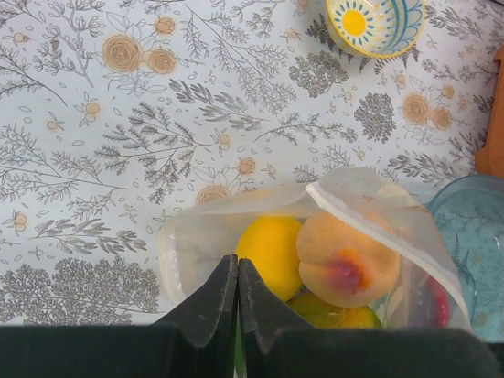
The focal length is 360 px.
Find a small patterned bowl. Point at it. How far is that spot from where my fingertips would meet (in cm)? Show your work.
Where the fingertips would meet: at (237, 266), depth ≈ 14.9 cm
Small patterned bowl: at (376, 21), depth ≈ 42.8 cm
Ahead = object depth - fingertip depth = 42.8 - 14.9 = 27.9 cm
Right of the fingertips ≈ 16.5 cm
Down from the fingertips ≈ -26.1 cm
Total distance = √(ahead² + right² + down²) = √(27.9² + 16.5² + (-26.1)²) = 41.6 cm
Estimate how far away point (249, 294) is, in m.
0.101
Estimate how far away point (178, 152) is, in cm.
38.3
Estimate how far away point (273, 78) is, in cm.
40.9
